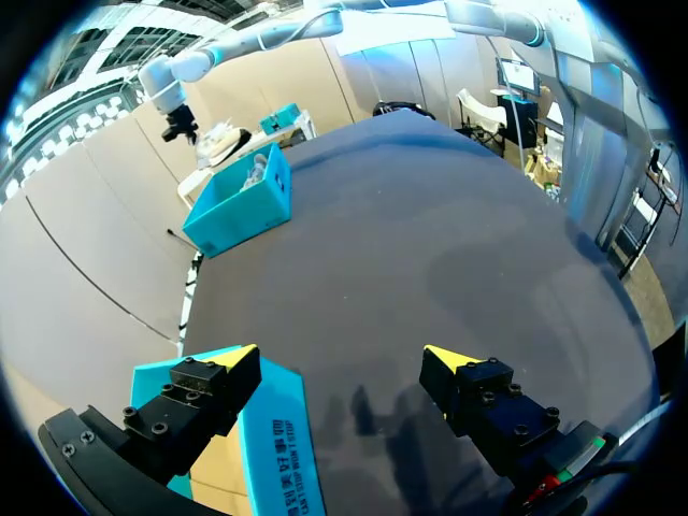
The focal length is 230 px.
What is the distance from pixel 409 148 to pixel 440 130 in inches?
7.73

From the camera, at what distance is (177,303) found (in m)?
1.596

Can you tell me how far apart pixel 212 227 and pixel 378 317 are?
50.1 centimetres

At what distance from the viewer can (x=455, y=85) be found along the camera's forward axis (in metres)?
1.594

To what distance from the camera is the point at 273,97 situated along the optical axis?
189.1 centimetres

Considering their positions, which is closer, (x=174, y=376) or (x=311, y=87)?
(x=174, y=376)

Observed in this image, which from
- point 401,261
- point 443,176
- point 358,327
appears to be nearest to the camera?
point 358,327

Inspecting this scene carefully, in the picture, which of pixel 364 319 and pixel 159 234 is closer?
pixel 364 319

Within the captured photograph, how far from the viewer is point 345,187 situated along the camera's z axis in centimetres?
61.1

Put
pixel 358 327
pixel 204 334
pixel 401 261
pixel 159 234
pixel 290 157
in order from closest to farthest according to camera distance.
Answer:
pixel 358 327, pixel 401 261, pixel 204 334, pixel 290 157, pixel 159 234

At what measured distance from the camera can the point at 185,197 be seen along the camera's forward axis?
200.0 centimetres

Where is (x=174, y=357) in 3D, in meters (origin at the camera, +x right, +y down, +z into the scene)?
(-1.265, 0.709, 1.272)

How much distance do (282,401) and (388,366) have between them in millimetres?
153

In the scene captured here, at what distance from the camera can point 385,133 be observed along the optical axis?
2.596 feet

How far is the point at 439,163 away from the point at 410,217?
9.53 inches

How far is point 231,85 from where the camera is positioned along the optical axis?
1712 mm

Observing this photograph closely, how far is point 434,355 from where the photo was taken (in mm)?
97

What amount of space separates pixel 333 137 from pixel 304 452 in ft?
3.607

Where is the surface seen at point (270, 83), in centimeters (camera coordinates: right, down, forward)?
(-75.7, -191.1, 176.0)

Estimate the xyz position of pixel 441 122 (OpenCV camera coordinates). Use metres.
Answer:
(1.071, -1.528, 1.937)

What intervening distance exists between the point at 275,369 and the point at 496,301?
335 mm

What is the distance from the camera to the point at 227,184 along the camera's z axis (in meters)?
0.811

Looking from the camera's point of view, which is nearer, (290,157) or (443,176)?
(443,176)
